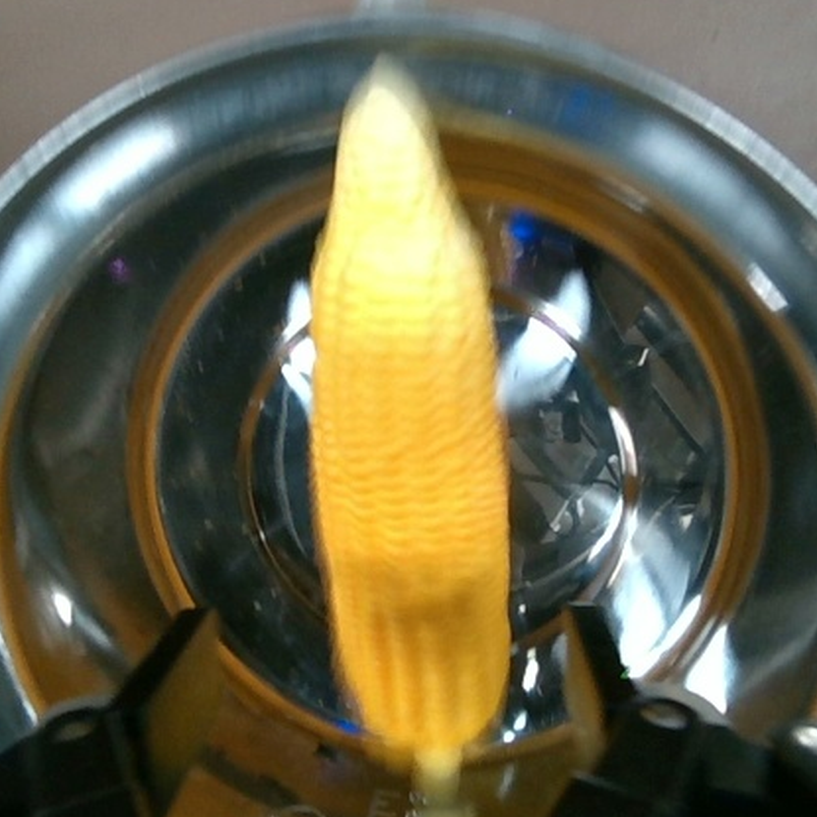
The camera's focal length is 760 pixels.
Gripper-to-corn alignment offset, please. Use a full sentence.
Along its own axes, the gripper should go toward the corn by 0.2 cm to the right and 3.8 cm up.
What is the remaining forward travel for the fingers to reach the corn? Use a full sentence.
The fingertips would draw even with the corn after a forward move of 0.7 cm.
